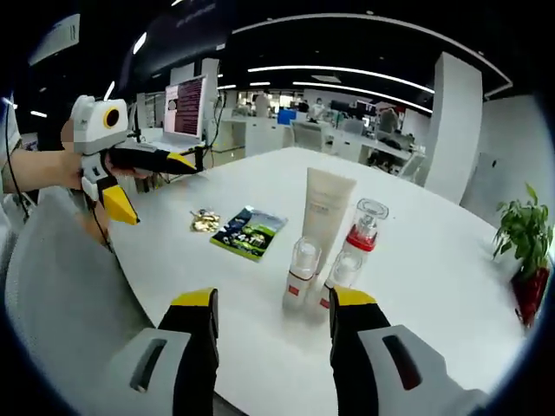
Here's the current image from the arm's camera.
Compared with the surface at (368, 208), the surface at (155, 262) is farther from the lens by 0.102 metres.
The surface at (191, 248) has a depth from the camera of 0.339 metres.
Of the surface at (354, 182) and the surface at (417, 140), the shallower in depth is the surface at (354, 182).
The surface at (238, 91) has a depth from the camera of 4.938 metres.
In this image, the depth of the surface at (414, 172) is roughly 1.468 metres.
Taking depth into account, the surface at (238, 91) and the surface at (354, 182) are 6.160 metres apart.
